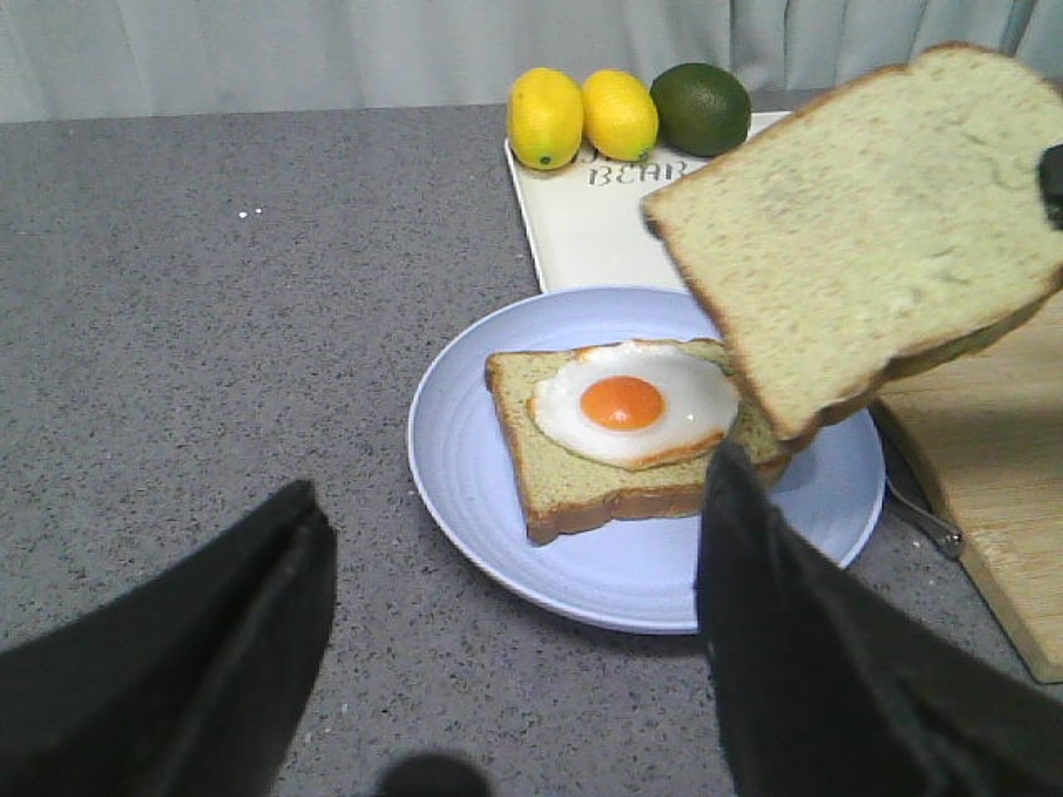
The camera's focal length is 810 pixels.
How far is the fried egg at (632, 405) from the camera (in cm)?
40.1
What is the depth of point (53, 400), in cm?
44.9
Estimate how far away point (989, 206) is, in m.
0.28
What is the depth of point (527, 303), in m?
0.47
